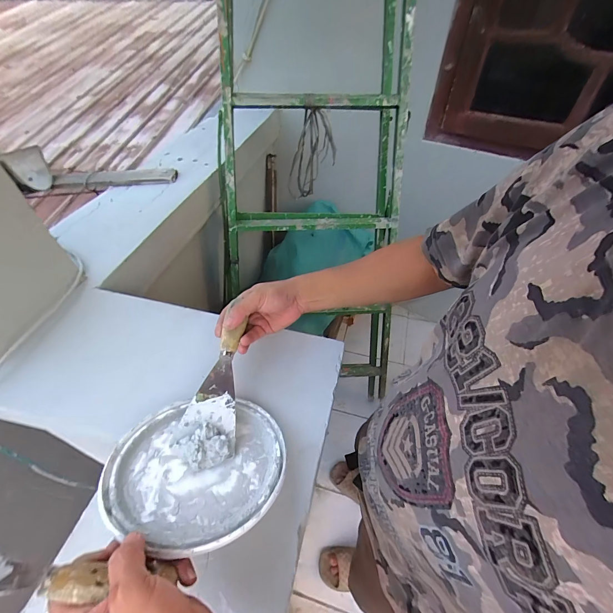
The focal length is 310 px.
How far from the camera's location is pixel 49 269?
1.696ft

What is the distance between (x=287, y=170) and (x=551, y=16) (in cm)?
93.9

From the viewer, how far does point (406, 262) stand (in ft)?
1.406

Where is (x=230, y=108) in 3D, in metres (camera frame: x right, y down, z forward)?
(-0.177, -0.462, 0.728)

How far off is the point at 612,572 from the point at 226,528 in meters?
0.253

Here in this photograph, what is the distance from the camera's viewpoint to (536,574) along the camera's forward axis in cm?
16.1

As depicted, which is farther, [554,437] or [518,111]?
[518,111]

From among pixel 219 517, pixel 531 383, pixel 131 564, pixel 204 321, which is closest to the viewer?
pixel 531 383

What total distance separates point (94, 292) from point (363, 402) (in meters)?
1.106

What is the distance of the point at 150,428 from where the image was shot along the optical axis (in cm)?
35.8

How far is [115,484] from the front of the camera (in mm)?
295

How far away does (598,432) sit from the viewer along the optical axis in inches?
5.71

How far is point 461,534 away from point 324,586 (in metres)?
1.013

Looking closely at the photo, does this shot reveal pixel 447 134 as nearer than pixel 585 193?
No

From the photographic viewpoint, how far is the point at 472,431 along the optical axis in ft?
0.723

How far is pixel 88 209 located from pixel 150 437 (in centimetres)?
63.5

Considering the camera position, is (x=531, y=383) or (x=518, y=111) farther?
(x=518, y=111)

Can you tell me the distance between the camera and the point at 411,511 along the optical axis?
0.887 feet

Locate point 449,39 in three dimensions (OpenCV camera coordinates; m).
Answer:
(0.461, -0.861, 1.007)

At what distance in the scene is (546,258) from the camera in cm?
20.6

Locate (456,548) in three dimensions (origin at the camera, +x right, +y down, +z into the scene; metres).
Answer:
(0.108, 0.174, 0.224)

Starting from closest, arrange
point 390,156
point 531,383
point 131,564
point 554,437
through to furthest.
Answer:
1. point 554,437
2. point 531,383
3. point 131,564
4. point 390,156

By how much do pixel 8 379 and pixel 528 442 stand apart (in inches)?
23.67
